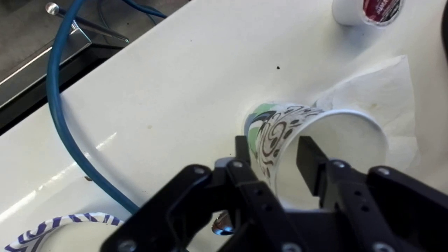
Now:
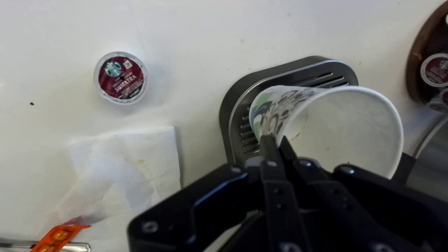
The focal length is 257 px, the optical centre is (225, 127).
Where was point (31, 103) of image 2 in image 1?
[277, 67]
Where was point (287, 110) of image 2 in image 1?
moved
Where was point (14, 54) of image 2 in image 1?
[262, 18]
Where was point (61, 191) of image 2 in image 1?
hidden
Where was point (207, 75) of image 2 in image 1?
out of view
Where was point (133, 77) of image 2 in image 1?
out of view
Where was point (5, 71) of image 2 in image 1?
[256, 39]
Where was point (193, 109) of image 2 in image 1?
[417, 29]
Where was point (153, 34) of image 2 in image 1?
out of view
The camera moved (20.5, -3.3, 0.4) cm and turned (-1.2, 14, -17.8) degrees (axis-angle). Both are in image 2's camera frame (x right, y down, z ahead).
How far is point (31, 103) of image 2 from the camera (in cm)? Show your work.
In image 1: (277, 67)
Lens distortion: small
Corrected for the turn = (277, 67) rotated by (1.2, -14, 17.8) degrees = (231, 72)
Shift in x = 231 - 31 = 200 px
Pixels from centre = 231 - 225 = 6 px
Depth = (focal length · move right - pixels from centre · move ahead) / shift = (257 · 20.5 - 6 · 0.4) / 200 = (5268.5 - 2.4) / 200 = 5266.1 / 200 = 26.3 cm
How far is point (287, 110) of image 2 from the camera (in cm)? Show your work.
In image 1: it moved, so can't triangulate
Estimated depth ≈ 17.1 cm
